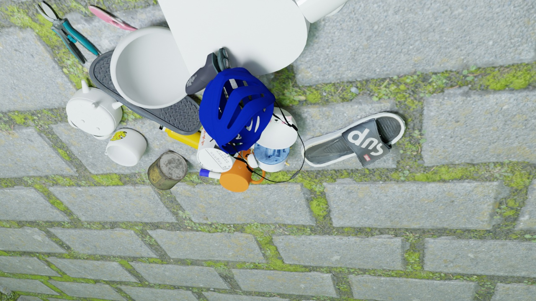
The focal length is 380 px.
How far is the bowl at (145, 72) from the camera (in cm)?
79.9
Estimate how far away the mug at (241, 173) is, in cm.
101.7
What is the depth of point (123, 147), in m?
1.026
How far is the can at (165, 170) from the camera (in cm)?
108.8
